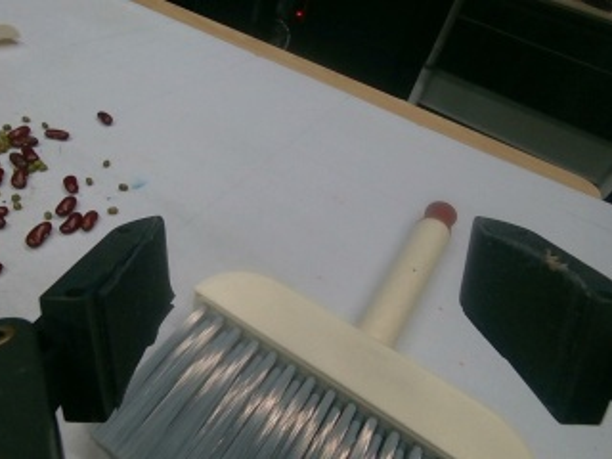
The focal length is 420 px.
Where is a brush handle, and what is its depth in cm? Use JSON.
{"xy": [391, 308], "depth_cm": 23.3}
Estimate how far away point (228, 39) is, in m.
0.531
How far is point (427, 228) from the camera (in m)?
0.283
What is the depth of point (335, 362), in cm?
18.2
